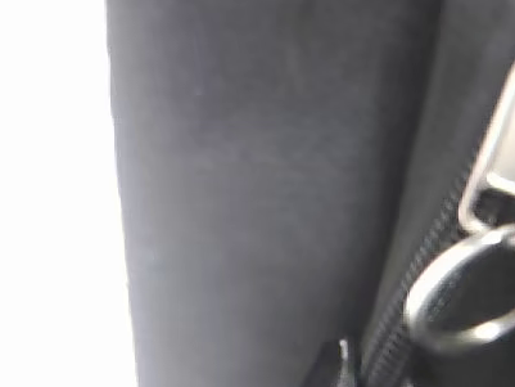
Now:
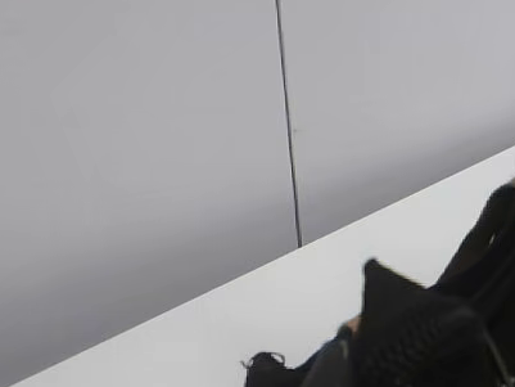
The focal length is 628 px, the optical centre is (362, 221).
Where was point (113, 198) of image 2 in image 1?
out of view
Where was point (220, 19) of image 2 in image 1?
out of view
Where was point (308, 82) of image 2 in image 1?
out of view
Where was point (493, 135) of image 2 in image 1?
out of view
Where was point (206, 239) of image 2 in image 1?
out of view
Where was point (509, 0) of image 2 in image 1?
out of view
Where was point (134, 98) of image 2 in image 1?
out of view
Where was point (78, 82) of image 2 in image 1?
out of view
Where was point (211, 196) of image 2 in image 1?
out of view
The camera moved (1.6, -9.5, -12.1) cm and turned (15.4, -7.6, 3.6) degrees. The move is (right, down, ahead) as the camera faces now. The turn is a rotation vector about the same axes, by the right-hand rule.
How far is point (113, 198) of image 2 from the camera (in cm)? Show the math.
In image 1: out of view, so can't triangulate
Depth by eye ≈ 51.4 cm
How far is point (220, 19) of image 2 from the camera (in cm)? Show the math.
In image 1: out of view, so can't triangulate
Depth by eye ≈ 52.6 cm
